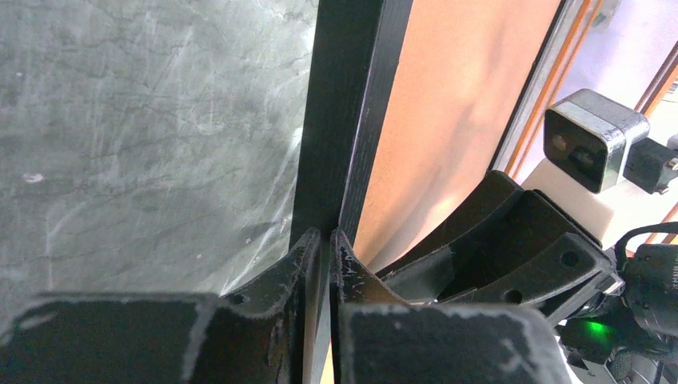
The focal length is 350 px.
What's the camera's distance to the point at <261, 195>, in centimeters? The camera is 13.8cm from the point at <261, 195>.
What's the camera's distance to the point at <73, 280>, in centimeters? The camera is 9.2cm from the point at <73, 280>.
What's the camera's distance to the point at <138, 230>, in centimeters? The camera is 10.1cm from the point at <138, 230>.
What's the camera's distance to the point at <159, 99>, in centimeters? The camera is 8.8cm from the point at <159, 99>.
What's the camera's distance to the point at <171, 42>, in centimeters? The camera is 8.4cm from the point at <171, 42>.
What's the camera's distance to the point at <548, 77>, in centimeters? The camera is 53.4cm from the point at <548, 77>.
